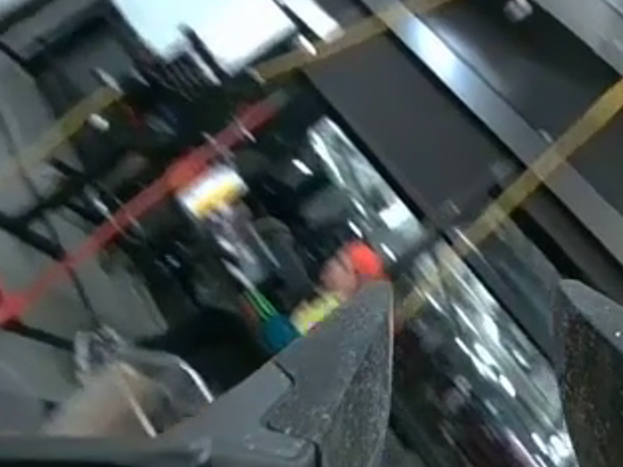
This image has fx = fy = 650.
### Can you tell how far point (428, 256) is from the camera? A rough figure will do.
3.9 m, roughly.

### Can you tell how far point (424, 360) is from the camera? A rough figure will do.
3.8 m, roughly.

### Can you tell how far point (468, 418) is from the camera? A rough figure will do.
3.7 m, roughly.

### Can you tell how far point (236, 228) is from the camera? A rough figure will do.
2.5 m, roughly.

